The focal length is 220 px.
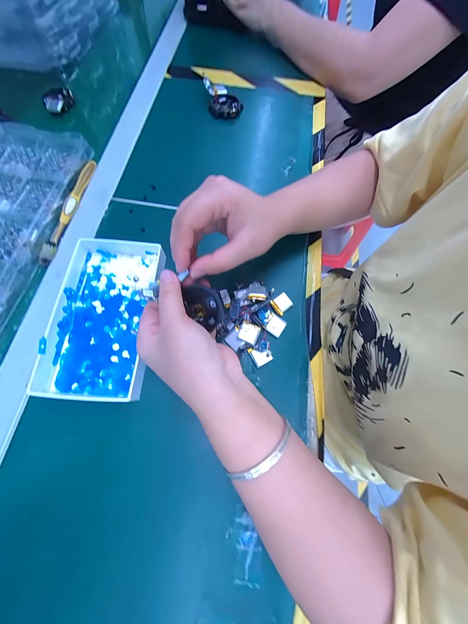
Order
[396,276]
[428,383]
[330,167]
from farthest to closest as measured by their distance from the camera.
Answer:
[330,167] → [396,276] → [428,383]

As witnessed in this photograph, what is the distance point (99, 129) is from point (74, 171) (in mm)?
252

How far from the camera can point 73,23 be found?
40.9cm

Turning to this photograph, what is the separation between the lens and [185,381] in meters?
0.161

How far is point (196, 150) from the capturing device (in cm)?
40.8

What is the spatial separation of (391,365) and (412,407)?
0.035m

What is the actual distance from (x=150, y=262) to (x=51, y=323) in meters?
0.123

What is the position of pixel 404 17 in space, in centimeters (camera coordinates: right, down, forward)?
(25.6, -44.1, 33.7)

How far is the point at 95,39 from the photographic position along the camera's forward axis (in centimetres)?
47.5

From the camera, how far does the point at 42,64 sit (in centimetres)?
39.3

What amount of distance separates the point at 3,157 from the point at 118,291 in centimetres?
30.8

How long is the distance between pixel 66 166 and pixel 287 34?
1.662 ft

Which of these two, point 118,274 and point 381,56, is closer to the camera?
point 118,274

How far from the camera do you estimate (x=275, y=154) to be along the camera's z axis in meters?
0.371

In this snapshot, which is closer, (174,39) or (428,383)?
(428,383)

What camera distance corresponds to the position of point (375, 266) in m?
0.252

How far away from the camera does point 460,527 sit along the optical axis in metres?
0.145

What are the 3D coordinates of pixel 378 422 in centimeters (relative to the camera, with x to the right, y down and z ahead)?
(14.4, 11.0, 22.2)

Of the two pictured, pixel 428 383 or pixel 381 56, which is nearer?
pixel 428 383

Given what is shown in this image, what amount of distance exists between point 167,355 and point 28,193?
1.149 ft

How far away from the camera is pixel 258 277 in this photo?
0.283m

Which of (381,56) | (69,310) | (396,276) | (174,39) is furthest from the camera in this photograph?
(174,39)

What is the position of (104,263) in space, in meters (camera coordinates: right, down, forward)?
(-0.160, -0.060, 0.278)
